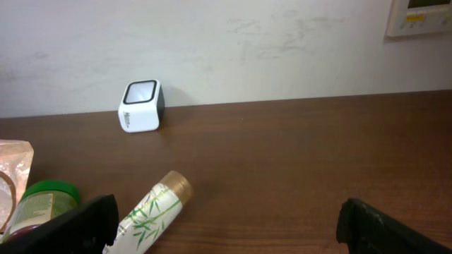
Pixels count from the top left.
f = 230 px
To come in line with the gripper, the jar seen at (51, 197) has to travel across the image to the right.
Compared with the green lid seen at (61, 186), the jaws are further to the right in the image.
